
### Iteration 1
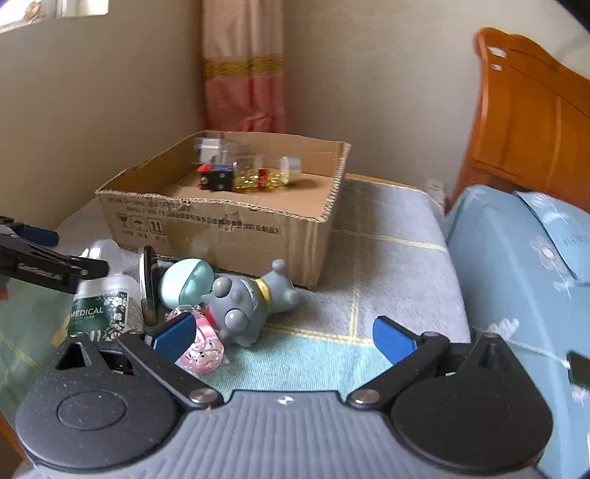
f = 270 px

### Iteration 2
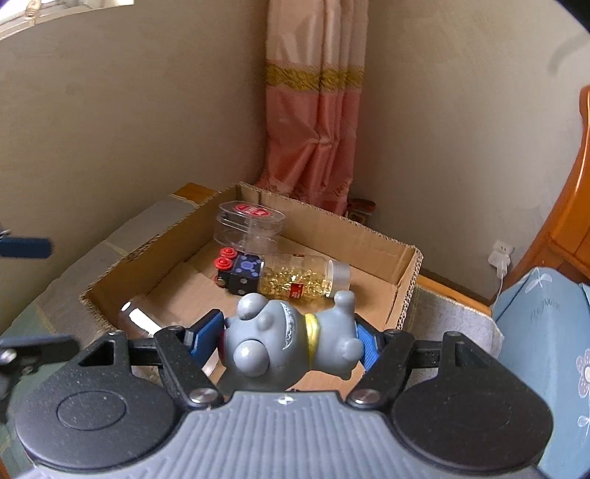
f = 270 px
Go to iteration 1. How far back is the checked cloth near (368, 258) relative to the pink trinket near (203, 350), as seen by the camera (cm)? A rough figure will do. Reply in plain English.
12 cm behind.

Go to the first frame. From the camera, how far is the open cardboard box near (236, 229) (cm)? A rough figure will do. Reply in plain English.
Looks like 23 cm.

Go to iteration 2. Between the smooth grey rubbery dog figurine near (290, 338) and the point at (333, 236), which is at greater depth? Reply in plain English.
The point at (333, 236) is further away.

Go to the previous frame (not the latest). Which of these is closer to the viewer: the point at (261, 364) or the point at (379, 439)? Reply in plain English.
Going with the point at (379, 439).

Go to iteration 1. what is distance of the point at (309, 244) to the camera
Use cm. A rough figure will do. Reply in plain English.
Roughly 22 cm.

